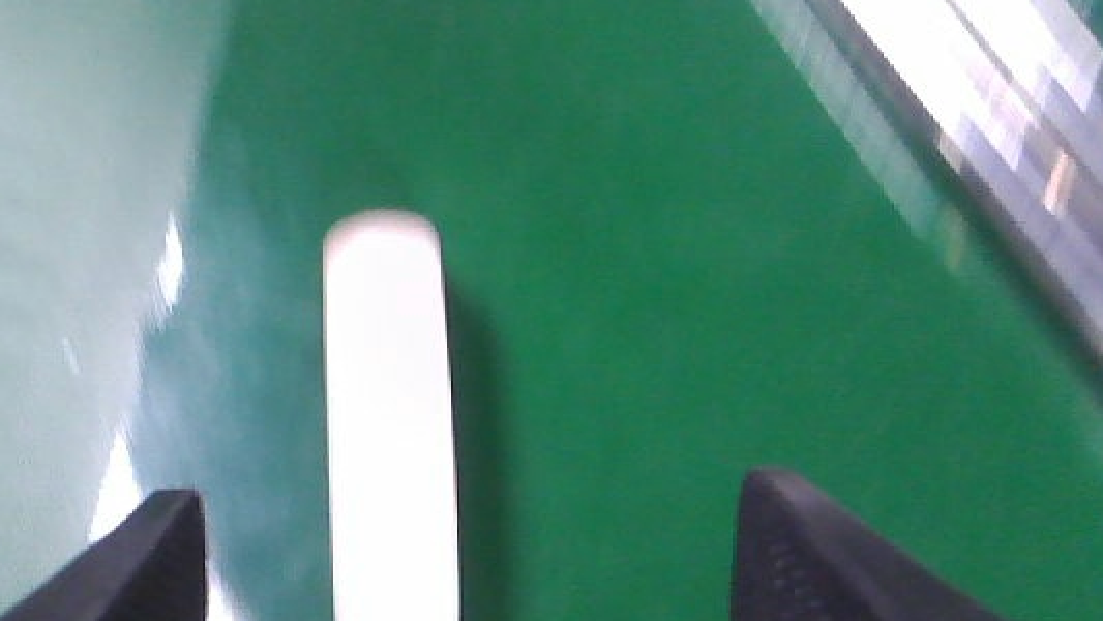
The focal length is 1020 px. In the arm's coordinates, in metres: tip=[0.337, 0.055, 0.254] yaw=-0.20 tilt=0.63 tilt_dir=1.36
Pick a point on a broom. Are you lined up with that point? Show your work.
Broom: pixel (385, 458)
Going straight down, the gripper lands at: (440, 562)
Gap right in the picture ~ -0.018 m
Gap up in the picture ~ 0.031 m
Picture right, in the arm's axes = (cos(yaw), sin(yaw)) = (cos(-0.20), sin(-0.20)) = (0.980, -0.199)
Picture up, in the arm's axes = (-sin(yaw), cos(yaw)) = (0.199, 0.980)
Move = gap right * picture right + gap up * picture up = -0.018 * (0.980, -0.199) + 0.031 * (0.199, 0.980) = (-0.011, 0.034) m
Goal = tip + move = (0.337, 0.055) + (-0.011, 0.034) = (0.326, 0.089) m
Length of the move = sqrt((-0.011)**2 + 0.034**2) = 0.036 m
Lined up (within 0.02 m)? 0.036 >= 0.02, so no
